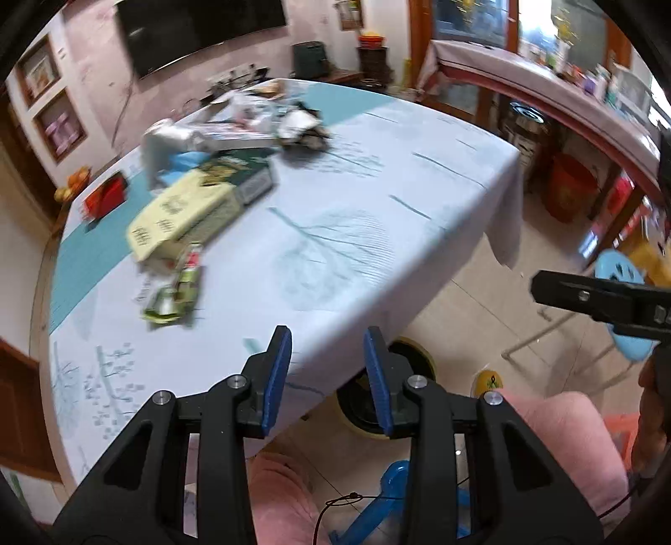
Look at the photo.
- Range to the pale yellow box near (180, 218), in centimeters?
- That's 18.8 centimeters.
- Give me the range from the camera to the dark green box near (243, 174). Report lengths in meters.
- I'd estimate 0.210 meters.
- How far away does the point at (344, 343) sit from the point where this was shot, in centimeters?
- I'd estimate 16.7 centimeters.
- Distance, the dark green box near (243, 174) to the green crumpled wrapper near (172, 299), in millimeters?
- Around 123 millimeters.
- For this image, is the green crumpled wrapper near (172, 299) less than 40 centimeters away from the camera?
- yes
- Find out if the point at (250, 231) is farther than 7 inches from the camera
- yes
